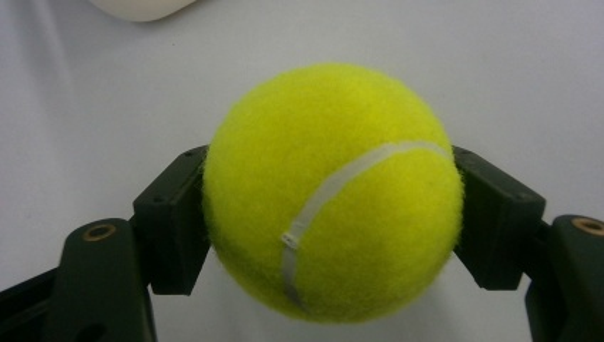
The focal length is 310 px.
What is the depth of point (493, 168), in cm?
8.5
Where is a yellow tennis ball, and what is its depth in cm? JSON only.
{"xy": [334, 188], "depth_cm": 6.3}
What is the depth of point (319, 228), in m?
0.064
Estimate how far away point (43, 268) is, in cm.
15.0
